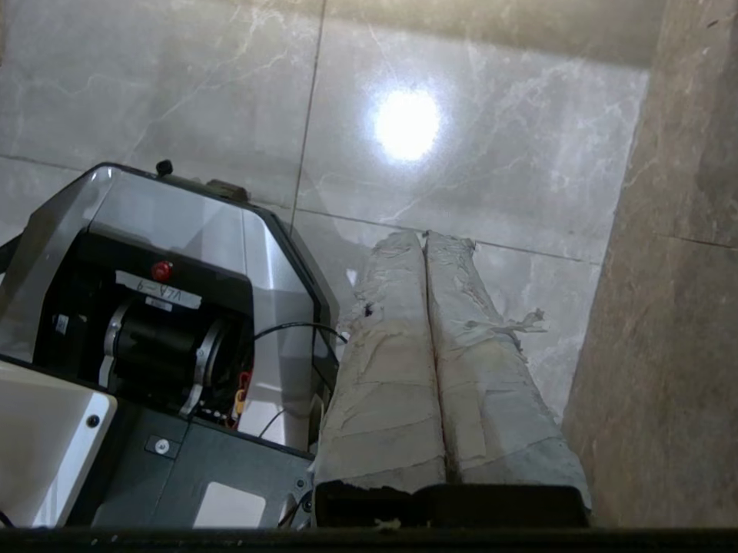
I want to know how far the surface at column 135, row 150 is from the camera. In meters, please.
about 0.939m
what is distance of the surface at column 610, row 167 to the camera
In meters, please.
about 0.872m
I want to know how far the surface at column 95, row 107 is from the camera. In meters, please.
about 0.930m
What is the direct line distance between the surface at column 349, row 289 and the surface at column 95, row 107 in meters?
about 0.583m
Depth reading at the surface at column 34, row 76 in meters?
about 0.929m
